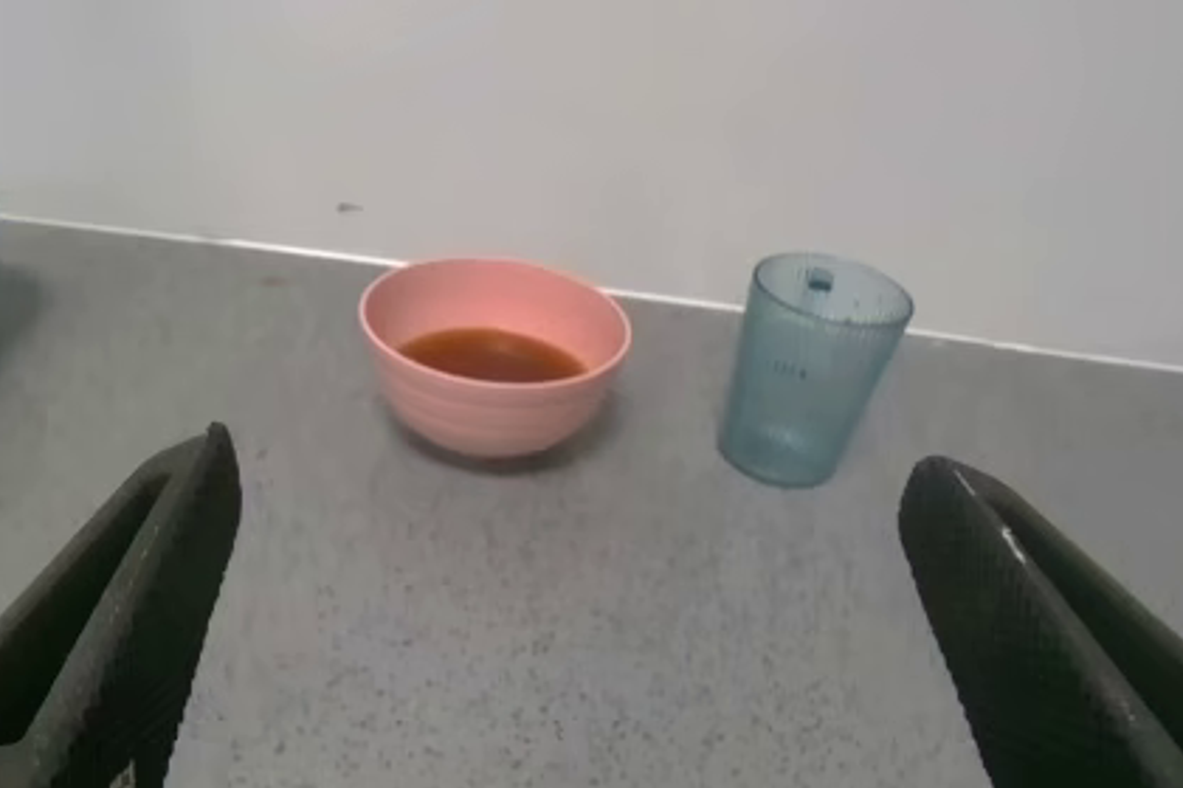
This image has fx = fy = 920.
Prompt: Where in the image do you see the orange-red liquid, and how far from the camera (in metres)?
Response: (497,356), 0.559 m

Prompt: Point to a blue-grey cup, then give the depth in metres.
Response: (812,367), 0.469 m

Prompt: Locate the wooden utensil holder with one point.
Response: Not in view

